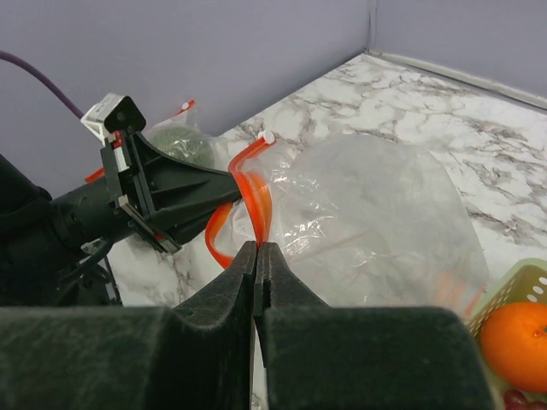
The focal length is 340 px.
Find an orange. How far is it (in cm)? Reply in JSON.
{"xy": [514, 335], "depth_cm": 27.9}
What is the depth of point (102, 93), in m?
0.59
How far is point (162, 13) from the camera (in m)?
0.57
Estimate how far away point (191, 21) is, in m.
0.60
